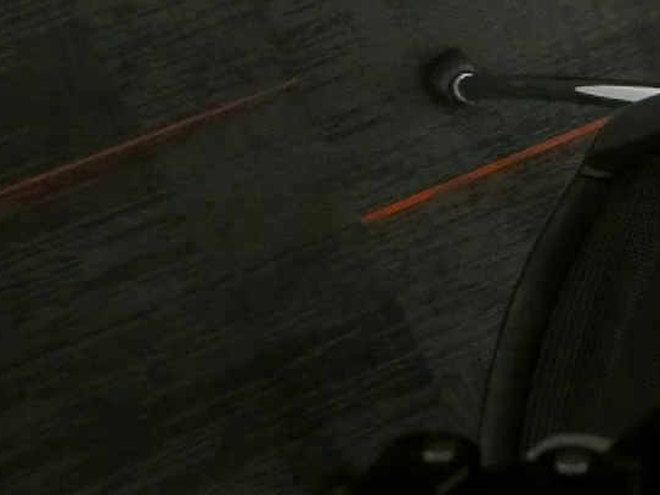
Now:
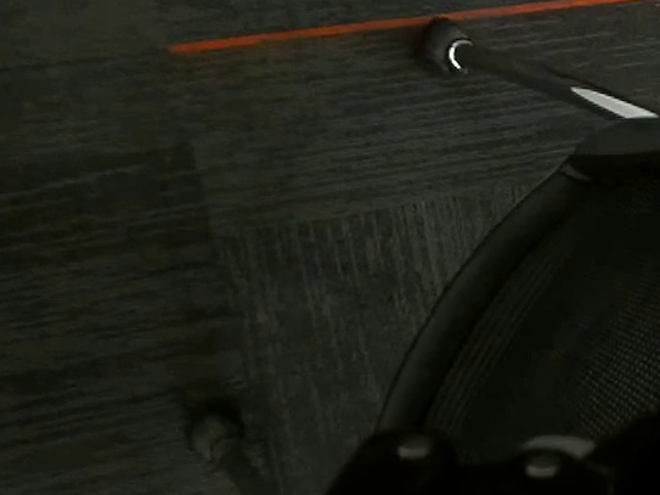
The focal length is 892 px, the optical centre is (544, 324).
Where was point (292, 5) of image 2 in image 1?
[456, 152]
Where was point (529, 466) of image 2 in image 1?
on the gripper
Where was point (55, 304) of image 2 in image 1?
[310, 470]
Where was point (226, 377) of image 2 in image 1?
out of view
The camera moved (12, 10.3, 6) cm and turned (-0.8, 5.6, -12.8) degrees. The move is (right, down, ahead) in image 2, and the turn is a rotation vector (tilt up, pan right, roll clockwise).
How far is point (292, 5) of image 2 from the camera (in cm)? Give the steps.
Match in image 1: (456, 152)
Lens distortion: small
Without the rotation = (456, 152) rotated by (0.8, -5.6, 12.8) degrees = (410, 112)
Disparity in x = 410 - 292 = 118 px
Pixels from centre = 410 - 544 = -134 px
Depth = (focal length * move right - pixels from centre * move ahead) / disparity = (892 * 12 - (-134) * 6) / 118 = (10704 - (-804)) / 118 = 11508 / 118 = 97.5 cm
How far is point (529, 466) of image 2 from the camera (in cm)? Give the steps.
Match in image 1: it moves with the camera, so can't triangulate
Estimated depth ~ 12.3 cm
